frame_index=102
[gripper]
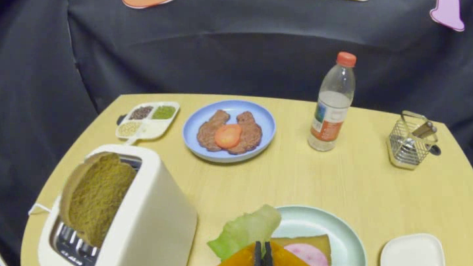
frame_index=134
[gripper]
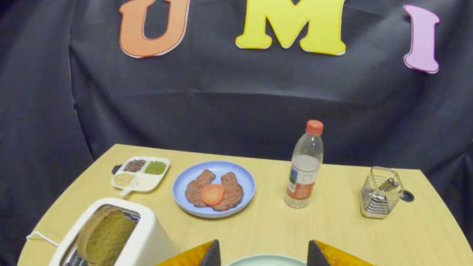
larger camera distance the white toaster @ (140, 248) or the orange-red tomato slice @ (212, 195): The orange-red tomato slice.
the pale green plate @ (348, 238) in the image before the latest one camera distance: 244 mm.
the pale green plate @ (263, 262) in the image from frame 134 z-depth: 301 mm.
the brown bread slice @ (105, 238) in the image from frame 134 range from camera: 184 mm.
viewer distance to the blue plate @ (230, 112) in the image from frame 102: 537 mm.
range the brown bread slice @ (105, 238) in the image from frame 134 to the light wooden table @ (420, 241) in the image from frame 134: 608 mm.
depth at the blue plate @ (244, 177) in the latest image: 550 mm.
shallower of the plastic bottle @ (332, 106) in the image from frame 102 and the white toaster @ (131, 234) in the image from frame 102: The white toaster.
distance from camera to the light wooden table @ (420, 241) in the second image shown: 280 mm.
